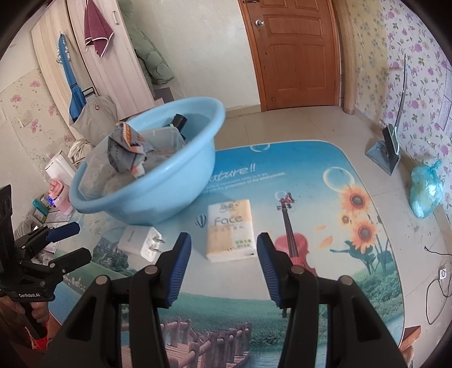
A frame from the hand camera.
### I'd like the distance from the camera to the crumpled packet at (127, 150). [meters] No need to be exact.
Around 0.13 m.

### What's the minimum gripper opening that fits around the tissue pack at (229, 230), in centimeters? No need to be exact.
Around 4 cm.

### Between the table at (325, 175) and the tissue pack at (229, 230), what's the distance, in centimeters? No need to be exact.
Around 15 cm.

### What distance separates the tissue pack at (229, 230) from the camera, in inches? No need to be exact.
Around 6 in.

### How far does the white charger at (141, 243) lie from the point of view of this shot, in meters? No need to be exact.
Around 0.17 m.

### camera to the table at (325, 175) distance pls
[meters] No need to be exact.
Around 0.20 m.

